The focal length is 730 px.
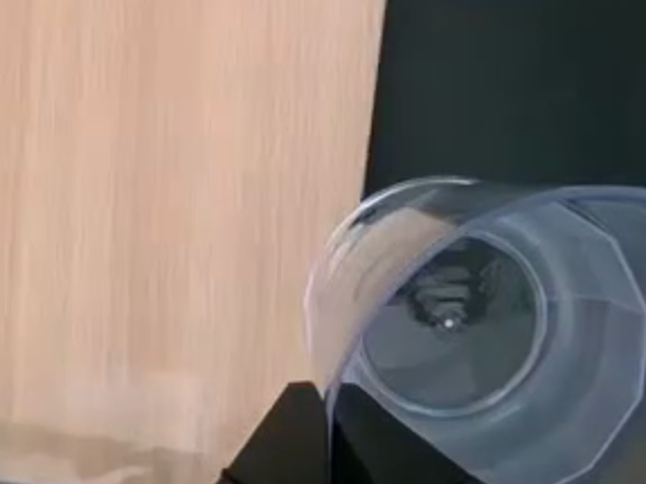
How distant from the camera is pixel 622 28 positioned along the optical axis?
1.158ft

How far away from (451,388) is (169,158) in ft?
0.35

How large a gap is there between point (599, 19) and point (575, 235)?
0.23 metres

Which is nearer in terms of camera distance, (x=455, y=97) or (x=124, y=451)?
(x=124, y=451)

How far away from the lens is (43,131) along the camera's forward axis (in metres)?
0.22

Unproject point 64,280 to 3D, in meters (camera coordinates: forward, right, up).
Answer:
(0.221, -0.081, -0.012)

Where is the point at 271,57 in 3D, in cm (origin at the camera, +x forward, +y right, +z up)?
(21.6, -1.6, 5.3)

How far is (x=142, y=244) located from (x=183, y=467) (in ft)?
0.23

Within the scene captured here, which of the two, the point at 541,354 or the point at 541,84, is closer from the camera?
the point at 541,354

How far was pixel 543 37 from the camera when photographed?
0.35 meters

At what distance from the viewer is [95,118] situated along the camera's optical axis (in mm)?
219

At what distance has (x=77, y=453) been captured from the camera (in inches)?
8.79

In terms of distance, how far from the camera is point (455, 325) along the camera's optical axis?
0.17m

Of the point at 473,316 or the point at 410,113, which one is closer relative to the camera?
the point at 473,316

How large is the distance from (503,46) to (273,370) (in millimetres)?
213

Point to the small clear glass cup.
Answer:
(590,370)

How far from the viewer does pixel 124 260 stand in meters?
0.22

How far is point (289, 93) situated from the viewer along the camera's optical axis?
0.22 m
